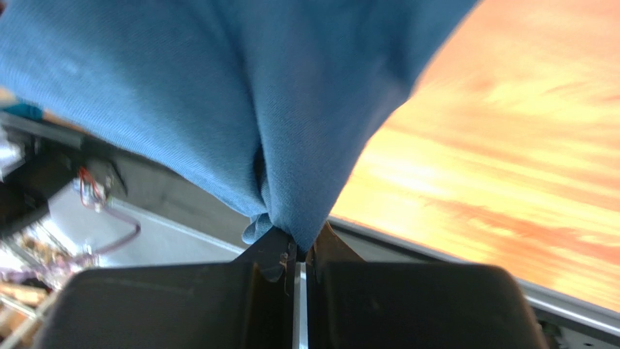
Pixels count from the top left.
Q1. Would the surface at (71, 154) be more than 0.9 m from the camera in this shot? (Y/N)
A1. N

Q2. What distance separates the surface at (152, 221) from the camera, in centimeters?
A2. 49.5 cm or so.

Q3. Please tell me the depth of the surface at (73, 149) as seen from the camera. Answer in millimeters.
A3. Around 420 mm.

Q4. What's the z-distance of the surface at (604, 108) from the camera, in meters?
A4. Approximately 0.168 m.

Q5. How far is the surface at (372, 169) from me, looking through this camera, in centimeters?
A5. Roughly 25.9 cm.

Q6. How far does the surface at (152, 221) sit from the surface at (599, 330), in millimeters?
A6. About 562 mm, straight-line.

